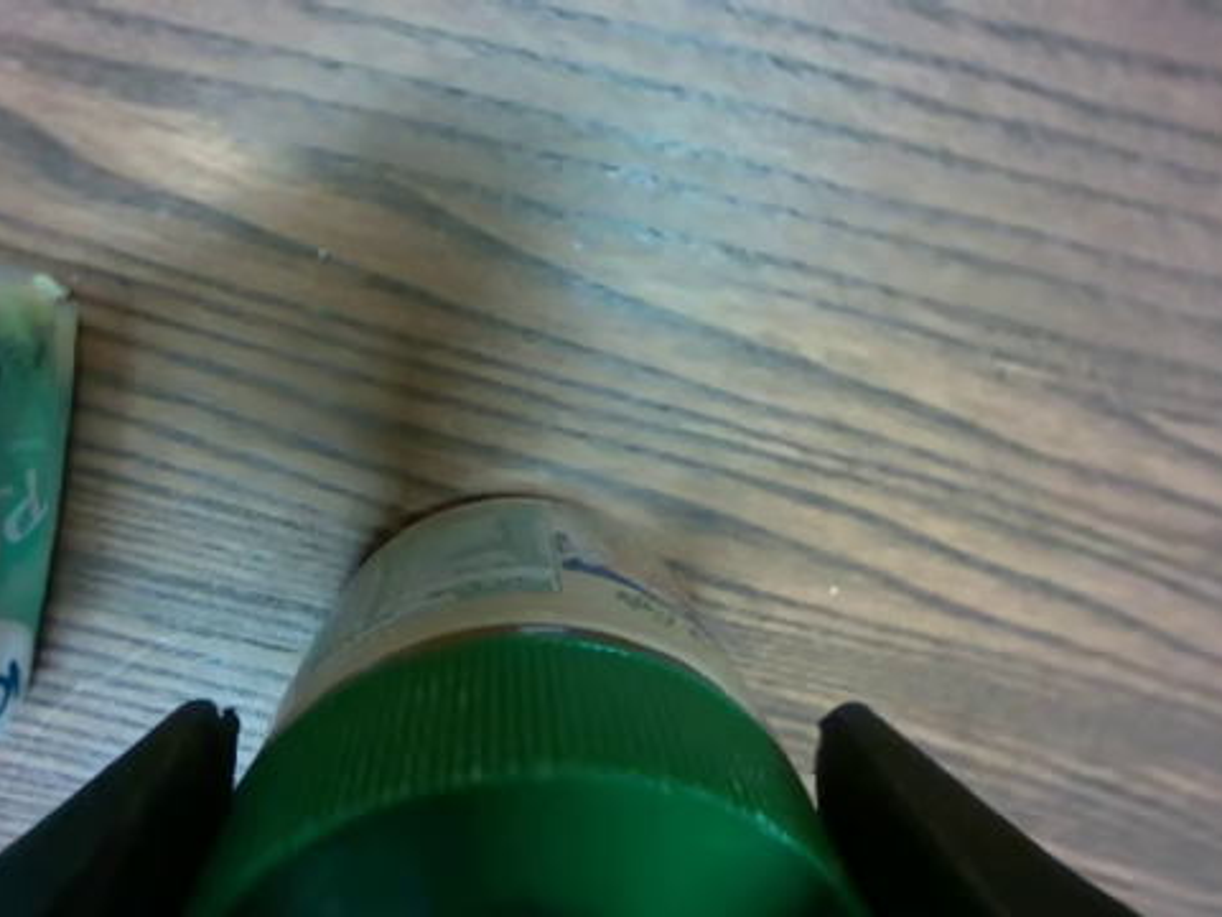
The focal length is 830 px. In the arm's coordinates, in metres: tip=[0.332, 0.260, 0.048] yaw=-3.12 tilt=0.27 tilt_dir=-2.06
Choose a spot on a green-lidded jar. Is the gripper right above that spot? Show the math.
Green-lidded jar: pixel (520, 765)
Spot straight below the gripper: (515, 595)
Error right in the picture ≈ -0.006 m
Error up in the picture ≈ 0.016 m (as if seen from straight overhead; perspective puts the point's pixel below the landing spot)
Picture right, in the arm's axes = (cos(yaw), sin(yaw)) = (cos(-3.12), sin(-3.12)) = (-1.000, -0.022)
Picture up, in the arm's axes = (-sin(yaw), cos(yaw)) = (0.022, -1.000)
Move = error right * picture right + error up * picture up = -0.006 * (-1.000, -0.022) + 0.016 * (0.022, -1.000) = (0.006, -0.016) m
New position = tip + move = (0.332, 0.260) + (0.006, -0.016) = (0.338, 0.244) m
Distance to move = sqrt(0.006^2 + (-0.016)^2) = 0.017 m
Lined up (within 0.02 m)? 0.017 < 0.02, so yes
